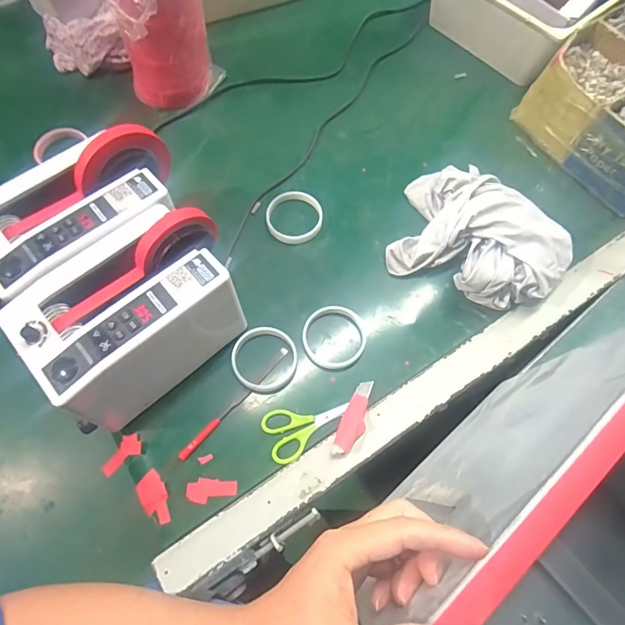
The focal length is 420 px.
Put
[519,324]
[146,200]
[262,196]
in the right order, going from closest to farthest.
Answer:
[146,200] → [519,324] → [262,196]

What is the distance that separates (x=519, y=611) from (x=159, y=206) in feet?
1.988

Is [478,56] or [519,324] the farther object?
[478,56]

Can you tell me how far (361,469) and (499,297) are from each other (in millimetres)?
290

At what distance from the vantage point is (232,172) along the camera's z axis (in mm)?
697

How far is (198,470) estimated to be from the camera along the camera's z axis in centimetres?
50.7

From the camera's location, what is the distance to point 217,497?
0.497 meters

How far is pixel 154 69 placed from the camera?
648mm

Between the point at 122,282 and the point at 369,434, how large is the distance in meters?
0.336

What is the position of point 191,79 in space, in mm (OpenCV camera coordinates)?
(-202, -389, 706)

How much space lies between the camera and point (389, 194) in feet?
2.170

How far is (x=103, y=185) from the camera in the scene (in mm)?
490

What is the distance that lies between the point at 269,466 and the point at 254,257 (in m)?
0.291

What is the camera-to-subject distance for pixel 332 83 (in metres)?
0.763

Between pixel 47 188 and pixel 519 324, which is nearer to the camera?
pixel 47 188

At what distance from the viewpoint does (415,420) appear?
526mm

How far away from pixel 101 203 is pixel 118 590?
0.389m

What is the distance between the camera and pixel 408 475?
51.2cm

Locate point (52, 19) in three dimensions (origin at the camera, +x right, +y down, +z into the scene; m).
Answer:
(-0.461, -0.519, 0.750)

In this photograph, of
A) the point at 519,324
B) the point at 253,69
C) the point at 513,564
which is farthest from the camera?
the point at 253,69

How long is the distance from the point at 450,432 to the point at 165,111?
2.222ft

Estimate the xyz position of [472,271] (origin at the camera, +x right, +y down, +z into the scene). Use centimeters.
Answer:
(20.6, -5.3, 54.7)

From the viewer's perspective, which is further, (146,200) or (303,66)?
(303,66)
